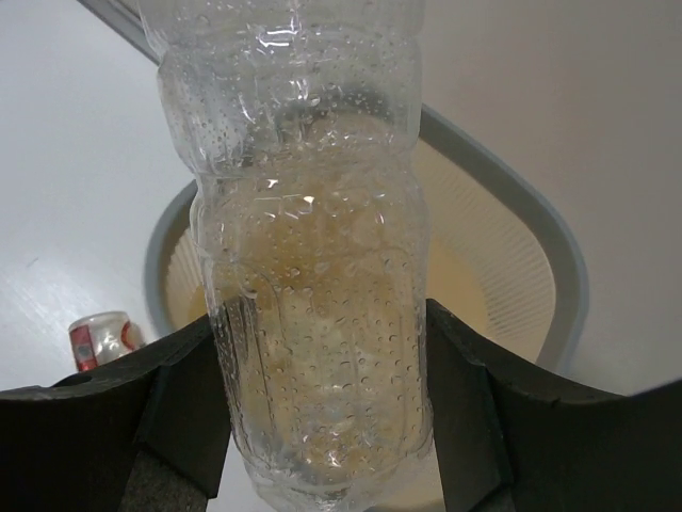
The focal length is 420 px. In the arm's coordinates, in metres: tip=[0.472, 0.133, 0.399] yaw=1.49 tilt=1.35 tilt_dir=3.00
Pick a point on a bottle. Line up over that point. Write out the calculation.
Bottle: pixel (292, 96)
Where the gripper would land: (334, 306)
Error right in the image ≈ -0.026 m
Error up in the image ≈ 0.039 m
Image right, in the arm's axes = (cos(yaw), sin(yaw)) = (cos(1.49), sin(1.49)) = (0.081, 0.997)
Image up, in the arm's axes = (-sin(yaw), cos(yaw)) = (-0.997, 0.081)
Move = error right · image right + error up · image up = -0.026 · (0.081, 0.997) + 0.039 · (-0.997, 0.081) = (-0.041, -0.023) m
New position = tip + move = (0.472, 0.133) + (-0.041, -0.023) = (0.431, 0.110) m
Length of the move = √((-0.041)² + (-0.023)²) = 0.047 m
Lined up already (within 0.02 m)? 0.047 ≥ 0.02, so no
